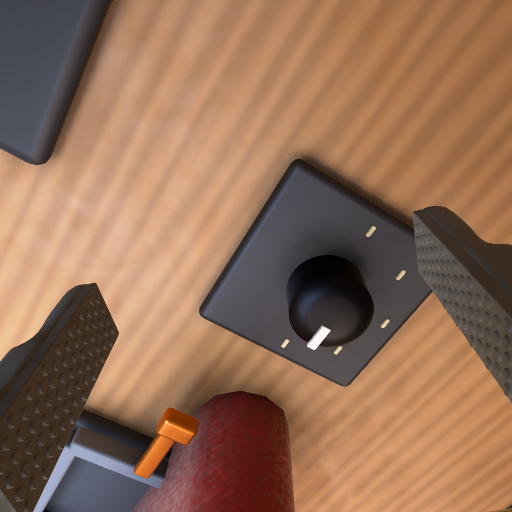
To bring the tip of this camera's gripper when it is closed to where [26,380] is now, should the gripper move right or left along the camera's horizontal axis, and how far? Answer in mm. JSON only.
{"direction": "left", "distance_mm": 54}

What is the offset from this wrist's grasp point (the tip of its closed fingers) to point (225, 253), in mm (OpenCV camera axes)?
(-21, -9, 150)

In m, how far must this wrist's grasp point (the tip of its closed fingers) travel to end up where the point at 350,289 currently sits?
0.12

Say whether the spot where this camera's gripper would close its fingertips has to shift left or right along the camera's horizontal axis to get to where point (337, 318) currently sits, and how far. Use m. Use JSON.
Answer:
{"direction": "right", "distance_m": 0.049}

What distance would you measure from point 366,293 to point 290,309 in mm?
46

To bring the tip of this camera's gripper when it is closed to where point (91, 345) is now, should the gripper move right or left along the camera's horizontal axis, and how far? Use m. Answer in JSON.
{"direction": "left", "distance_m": 0.051}

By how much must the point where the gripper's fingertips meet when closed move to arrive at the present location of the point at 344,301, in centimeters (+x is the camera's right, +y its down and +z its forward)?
(5.2, 2.0, 11.2)

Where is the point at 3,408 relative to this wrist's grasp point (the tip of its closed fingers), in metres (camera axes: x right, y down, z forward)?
(-0.055, 0.026, -0.050)

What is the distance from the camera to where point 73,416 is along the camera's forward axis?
117mm

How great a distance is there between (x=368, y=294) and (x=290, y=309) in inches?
1.87

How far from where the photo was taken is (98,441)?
0.34m

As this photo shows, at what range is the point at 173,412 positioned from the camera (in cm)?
30.0

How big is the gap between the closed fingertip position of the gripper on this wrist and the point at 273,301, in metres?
0.15

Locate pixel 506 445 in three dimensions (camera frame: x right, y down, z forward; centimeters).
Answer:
(21.1, 16.0, 37.0)

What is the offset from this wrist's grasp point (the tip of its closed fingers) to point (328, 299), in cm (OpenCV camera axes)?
(4.3, 1.9, 11.1)

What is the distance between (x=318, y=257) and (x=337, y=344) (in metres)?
0.06

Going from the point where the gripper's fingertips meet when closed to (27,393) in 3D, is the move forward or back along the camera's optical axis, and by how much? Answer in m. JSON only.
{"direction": "back", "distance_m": 0.044}

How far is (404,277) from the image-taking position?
11.37 inches

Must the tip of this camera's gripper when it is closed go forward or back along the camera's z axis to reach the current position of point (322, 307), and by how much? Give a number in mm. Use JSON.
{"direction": "forward", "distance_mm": 114}

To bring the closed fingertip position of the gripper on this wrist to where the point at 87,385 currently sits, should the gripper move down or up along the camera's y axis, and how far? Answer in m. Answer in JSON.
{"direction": "down", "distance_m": 0.031}
